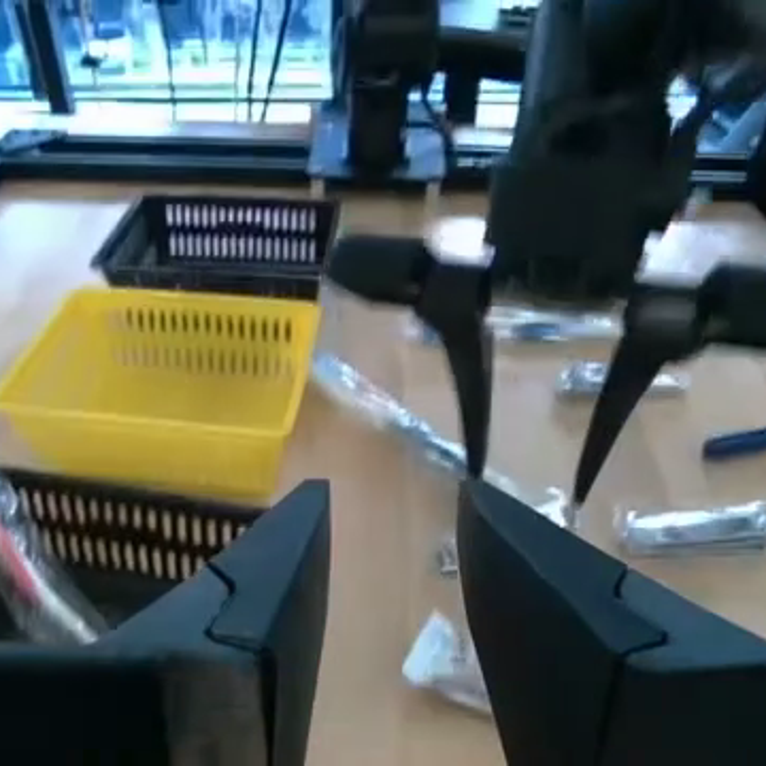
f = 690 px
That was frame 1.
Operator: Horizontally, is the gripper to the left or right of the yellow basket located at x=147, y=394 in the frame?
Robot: Right
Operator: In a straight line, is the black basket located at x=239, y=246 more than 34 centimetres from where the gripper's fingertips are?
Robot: Yes
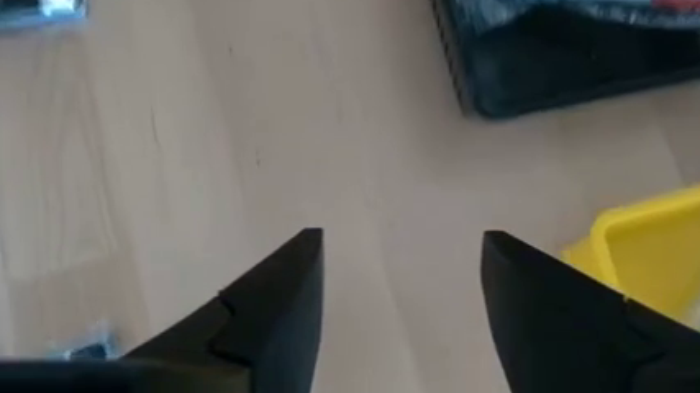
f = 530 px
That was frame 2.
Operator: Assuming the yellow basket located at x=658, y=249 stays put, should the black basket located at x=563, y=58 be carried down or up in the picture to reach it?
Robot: Down
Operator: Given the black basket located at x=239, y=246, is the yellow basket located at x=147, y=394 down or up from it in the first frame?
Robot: Down
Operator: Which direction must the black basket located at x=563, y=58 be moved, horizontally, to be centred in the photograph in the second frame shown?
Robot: Left
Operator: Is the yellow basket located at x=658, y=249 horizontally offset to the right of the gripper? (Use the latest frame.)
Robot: Yes
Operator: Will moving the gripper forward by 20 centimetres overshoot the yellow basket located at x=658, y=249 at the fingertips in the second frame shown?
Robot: Yes
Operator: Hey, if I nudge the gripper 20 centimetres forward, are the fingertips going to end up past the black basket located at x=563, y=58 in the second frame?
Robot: Yes
